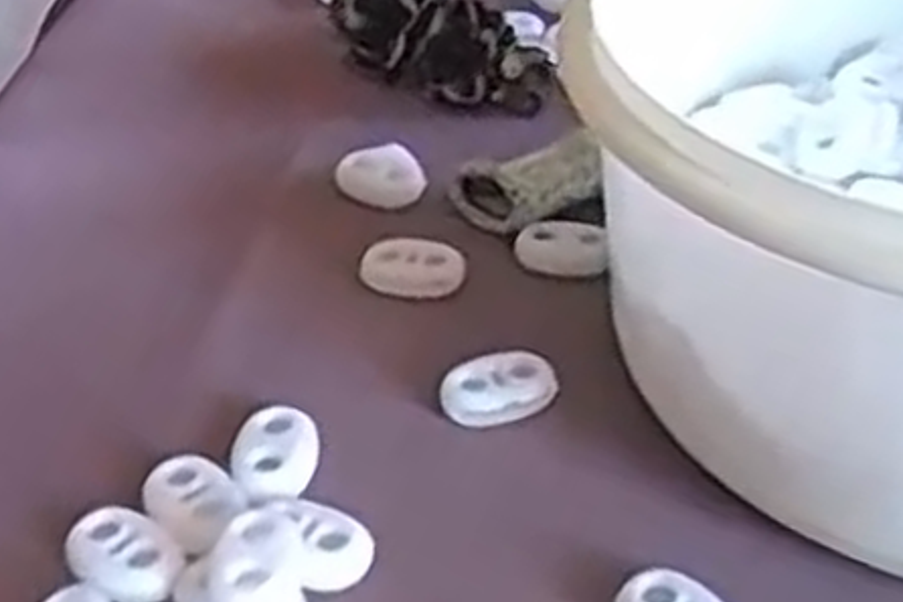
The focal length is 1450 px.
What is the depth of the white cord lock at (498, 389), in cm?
28.1
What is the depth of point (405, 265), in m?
0.31
